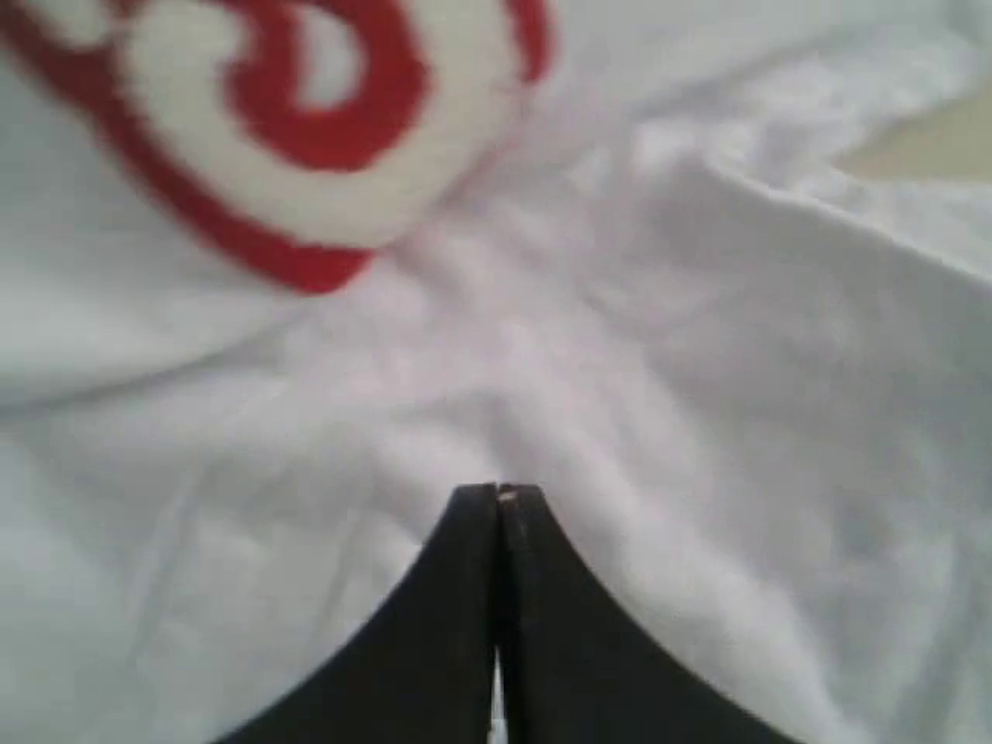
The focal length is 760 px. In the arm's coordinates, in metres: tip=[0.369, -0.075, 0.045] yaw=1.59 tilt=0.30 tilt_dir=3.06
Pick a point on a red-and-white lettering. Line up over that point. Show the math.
Red-and-white lettering: pixel (309, 115)
Where the gripper would land: (491, 453)
Error right in the image ≈ -0.043 m
Error up in the image ≈ 0.080 m
Image right, in the arm's axes = (cos(yaw), sin(yaw)) = (cos(1.59), sin(1.59)) = (-0.019, 1.000)
Image up, in the arm's axes = (-sin(yaw), cos(yaw)) = (-1.000, -0.019)
Move = error right * image right + error up * image up = -0.043 * (-0.019, 1.000) + 0.080 * (-1.000, -0.019) = (-0.079, -0.045) m
New position = tip + move = (0.369, -0.075) + (-0.079, -0.045) = (0.290, -0.120) m
Length of the move = sqrt((-0.079)^2 + (-0.045)^2) = 0.091 m
Lined up already (within 0.02 m)? 0.091 >= 0.02, so no
